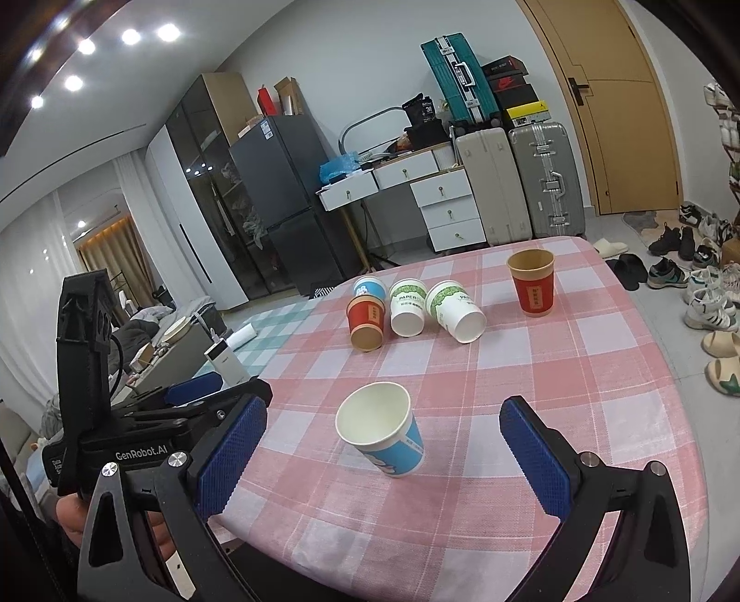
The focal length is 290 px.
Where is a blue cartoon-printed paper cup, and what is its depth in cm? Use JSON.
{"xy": [376, 421], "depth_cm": 28.2}
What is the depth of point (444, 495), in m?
0.229
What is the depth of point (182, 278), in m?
2.654
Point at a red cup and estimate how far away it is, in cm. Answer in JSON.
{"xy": [366, 310], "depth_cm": 48.4}
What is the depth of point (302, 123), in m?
1.792
